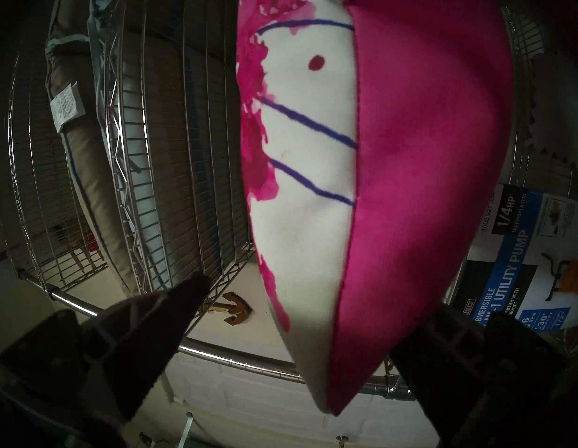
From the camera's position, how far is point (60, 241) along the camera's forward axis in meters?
0.647

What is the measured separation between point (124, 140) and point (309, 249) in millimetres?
274

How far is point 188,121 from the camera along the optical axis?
0.371 meters

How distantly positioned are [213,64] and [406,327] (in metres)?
0.537

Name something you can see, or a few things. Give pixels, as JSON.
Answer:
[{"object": "cushion", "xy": [406, 156]}]

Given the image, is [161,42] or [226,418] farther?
[226,418]

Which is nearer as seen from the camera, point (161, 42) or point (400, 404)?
point (161, 42)

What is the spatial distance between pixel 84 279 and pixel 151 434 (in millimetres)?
2240

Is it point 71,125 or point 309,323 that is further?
point 71,125

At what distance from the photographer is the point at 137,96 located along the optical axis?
0.261 metres

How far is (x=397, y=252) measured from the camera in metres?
0.062

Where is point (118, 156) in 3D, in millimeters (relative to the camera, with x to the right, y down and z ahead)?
(-205, -81, 246)

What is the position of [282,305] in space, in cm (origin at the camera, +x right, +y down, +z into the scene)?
(-0.2, 2.9, 7.9)

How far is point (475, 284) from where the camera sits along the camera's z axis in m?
0.238

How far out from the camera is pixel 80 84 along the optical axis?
25.1 centimetres

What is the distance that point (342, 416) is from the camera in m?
1.051

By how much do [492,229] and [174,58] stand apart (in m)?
0.493

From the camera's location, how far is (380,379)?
0.276m
